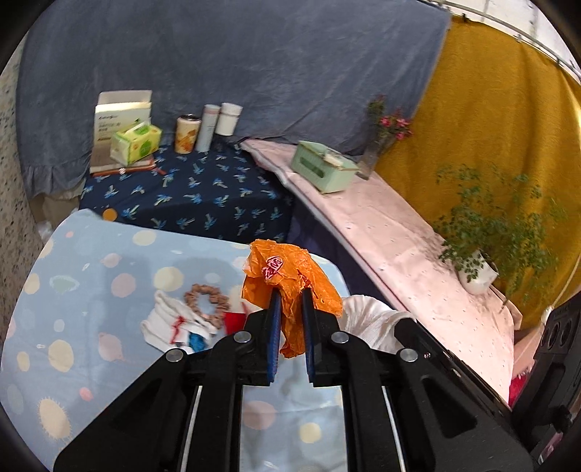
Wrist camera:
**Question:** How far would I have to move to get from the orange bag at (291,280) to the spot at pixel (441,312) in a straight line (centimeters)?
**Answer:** ~57.9cm.

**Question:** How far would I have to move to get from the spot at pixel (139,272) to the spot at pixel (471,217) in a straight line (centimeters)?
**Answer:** ~85.9cm.

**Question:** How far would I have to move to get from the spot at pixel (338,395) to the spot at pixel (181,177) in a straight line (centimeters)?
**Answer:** ~68.6cm.

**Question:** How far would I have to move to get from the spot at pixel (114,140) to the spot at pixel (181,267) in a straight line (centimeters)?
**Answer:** ~46.1cm.

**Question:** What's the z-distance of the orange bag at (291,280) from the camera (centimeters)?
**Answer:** ~11.9cm.

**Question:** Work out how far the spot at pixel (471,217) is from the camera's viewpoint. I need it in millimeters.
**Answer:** ~532mm.

